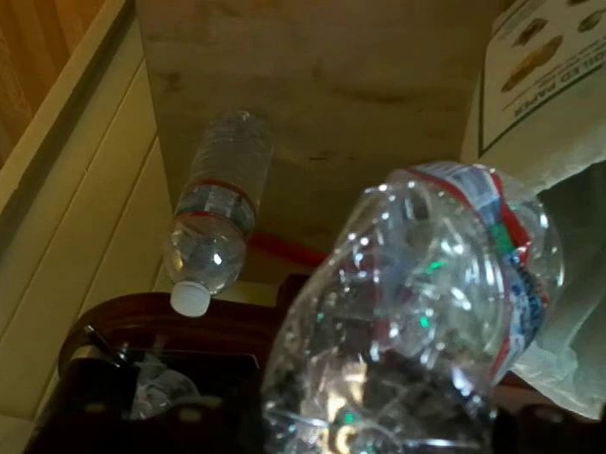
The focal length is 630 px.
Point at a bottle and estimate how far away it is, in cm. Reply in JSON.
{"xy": [221, 194], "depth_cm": 47.8}
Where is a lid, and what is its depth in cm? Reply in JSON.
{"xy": [191, 297], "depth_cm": 45.3}
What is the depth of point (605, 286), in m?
0.388
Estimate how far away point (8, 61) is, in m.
1.666
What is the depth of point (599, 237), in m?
0.409
